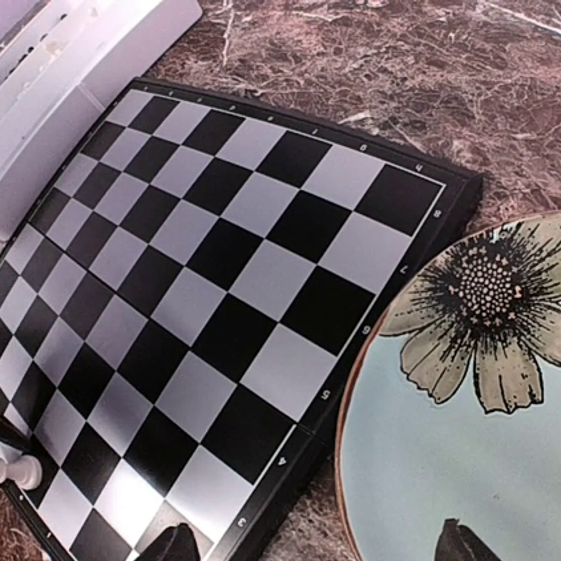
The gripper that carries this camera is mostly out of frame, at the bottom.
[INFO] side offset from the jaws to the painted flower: right 70 mm
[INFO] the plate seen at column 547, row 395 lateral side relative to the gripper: right
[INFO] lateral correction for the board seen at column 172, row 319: left 71 mm
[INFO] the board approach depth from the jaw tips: 134 mm
